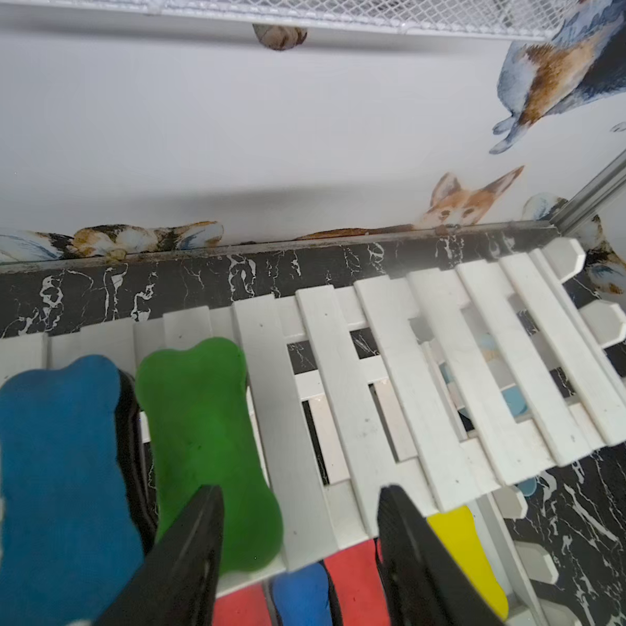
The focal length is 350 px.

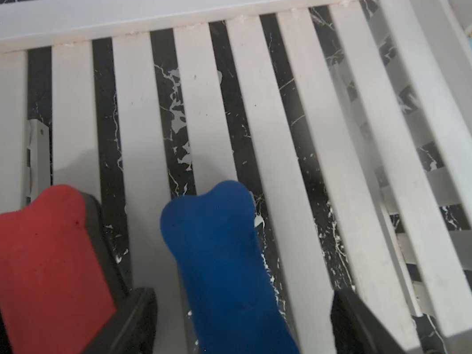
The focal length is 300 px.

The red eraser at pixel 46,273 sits 0.103 m from the camera.
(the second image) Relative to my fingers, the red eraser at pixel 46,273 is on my left.
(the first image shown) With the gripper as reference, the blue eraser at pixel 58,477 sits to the left.
